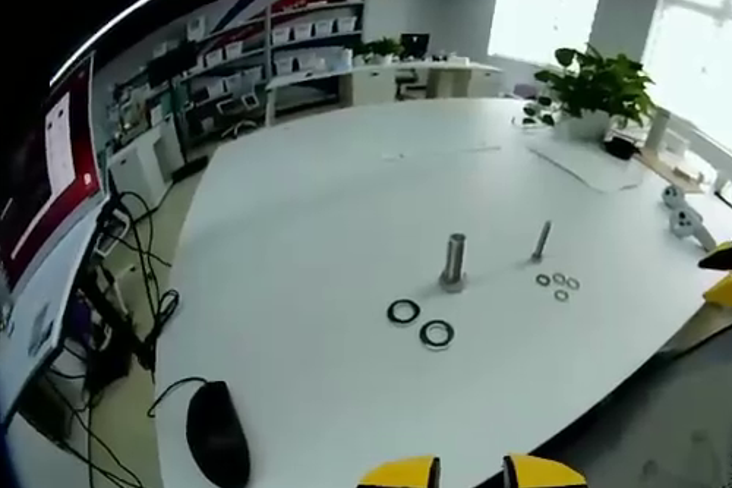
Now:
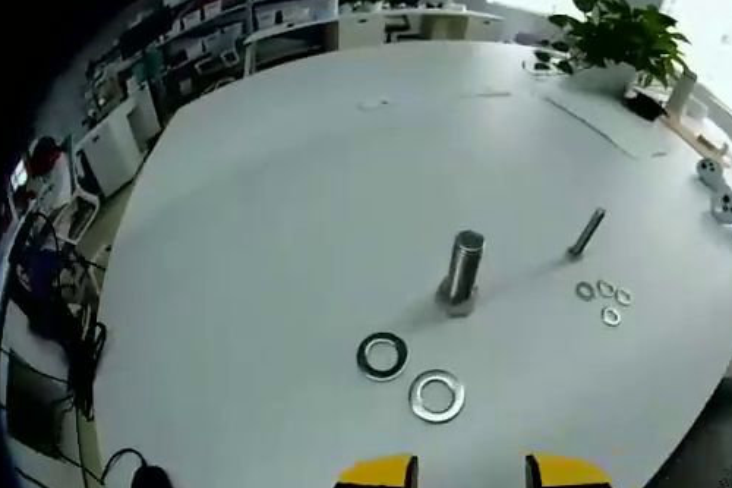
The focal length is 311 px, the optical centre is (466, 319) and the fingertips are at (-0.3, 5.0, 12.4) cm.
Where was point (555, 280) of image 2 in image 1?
[522, 273]
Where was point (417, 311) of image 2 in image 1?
[427, 289]
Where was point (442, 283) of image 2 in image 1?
[443, 271]
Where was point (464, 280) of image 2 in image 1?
[456, 266]
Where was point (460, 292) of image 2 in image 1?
[454, 275]
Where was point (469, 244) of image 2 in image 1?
[457, 239]
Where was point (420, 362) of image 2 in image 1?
[428, 316]
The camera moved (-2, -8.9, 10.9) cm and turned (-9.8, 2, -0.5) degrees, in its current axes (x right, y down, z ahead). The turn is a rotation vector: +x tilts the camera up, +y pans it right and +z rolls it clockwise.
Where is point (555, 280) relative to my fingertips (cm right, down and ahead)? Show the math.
In image 1: (522, 273)
Lens distortion: small
With the camera's turn undone = (522, 273) rotated by (9.8, -2, 0.5) degrees = (514, 218)
Disparity in y = 218 − 280 = -62 px
Pixels from centre = 218 − 319 = -101 px
Depth = (focal length × move down − pixels from centre × move ahead) ÷ disparity = (311 × (-8.9) − (-101) × 10.9) ÷ (-62) = (-2767.9 − (-1100.9)) ÷ (-62) = -1667 ÷ (-62) = 26.9 cm
Right of the camera ≈ 8.0 cm
Down from the camera ≈ -3.5 cm
Offset = (right, down, depth) − fingertips = (8.0, -3.5, 26.9) − (-0.3, 5.0, 12.4) = (8.3, -8.5, 14.5) cm
Between the fingers? no
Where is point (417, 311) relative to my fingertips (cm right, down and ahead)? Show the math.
In image 1: (427, 289)
Lens distortion: small
With the camera's turn undone = (427, 289) rotated by (9.8, -2, 0.5) degrees = (415, 233)
Disparity in y = 233 − 311 = -78 px
Pixels from centre = 233 − 319 = -86 px
Depth = (focal length × move down − pixels from centre × move ahead) ÷ disparity = (311 × (-8.9) − (-86) × 10.9) ÷ (-78) = (-2767.9 − (-937.4)) ÷ (-78) = -1830.5 ÷ (-78) = 23.5 cm
Right of the camera = (x − centre x) × depth ÷ focal length = (417 − 466) × 23.5 ÷ 311 = -3.7 cm
Down from the camera = (y − centre y) × depth ÷ focal length = (311 − 319) × 23.5 ÷ 311 = -0.6 cm
Offset = (right, down, depth) − fingertips = (-3.7, -0.6, 23.5) − (-0.3, 5.0, 12.4) = (-3.4, -5.6, 11.1) cm
Between the fingers? no
